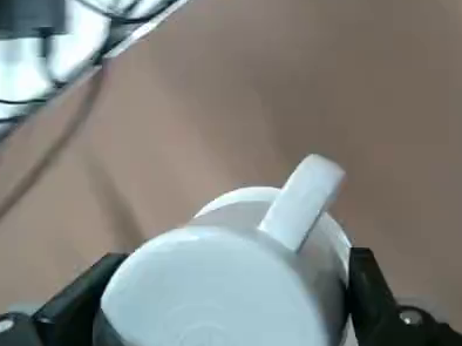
Question: Counting pixel rows from the top of the image, which of the free handle or the white cup has the lower row index?
Answer: the free handle

Question: Suppose the frame were flipped horizontally; would the white cup then be rightward of the free handle?
Answer: yes

Question: From the camera's view, which of right or left makes the statement 'the free handle lies to the ___ of the white cup' untrue?
Answer: left

